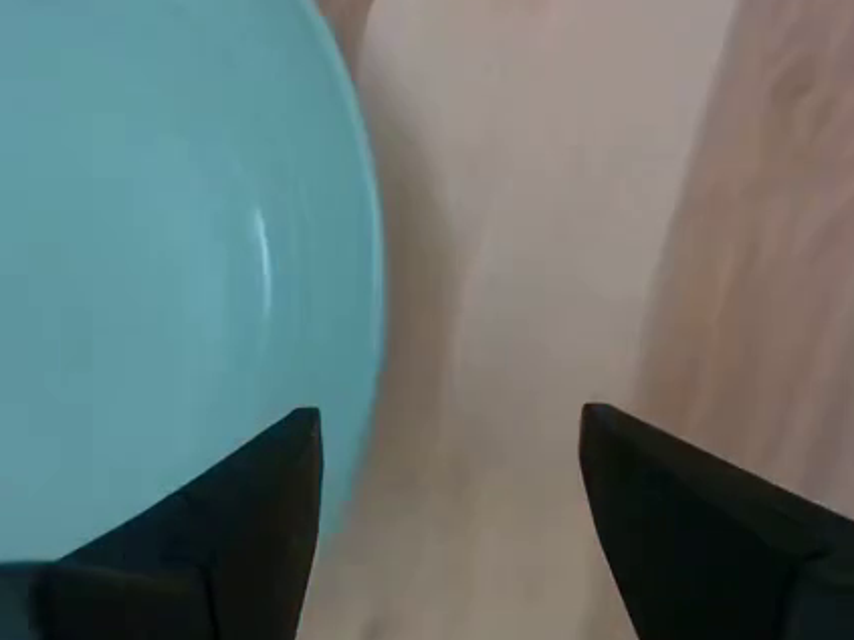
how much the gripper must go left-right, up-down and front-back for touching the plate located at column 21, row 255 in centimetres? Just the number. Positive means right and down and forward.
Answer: -11.6, -0.9, +8.5
